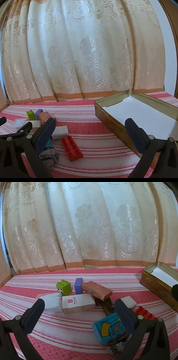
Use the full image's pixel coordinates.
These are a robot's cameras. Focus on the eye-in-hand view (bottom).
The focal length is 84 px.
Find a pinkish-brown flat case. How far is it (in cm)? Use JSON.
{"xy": [97, 289], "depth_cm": 19.4}
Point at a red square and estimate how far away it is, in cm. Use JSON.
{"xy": [144, 313], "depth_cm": 12.6}
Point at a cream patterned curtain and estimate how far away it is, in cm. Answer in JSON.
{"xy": [81, 223], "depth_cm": 31.6}
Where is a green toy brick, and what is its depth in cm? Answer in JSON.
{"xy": [64, 287], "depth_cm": 23.2}
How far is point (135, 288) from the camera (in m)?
0.229
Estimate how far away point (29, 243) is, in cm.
35.2
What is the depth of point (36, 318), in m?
0.076
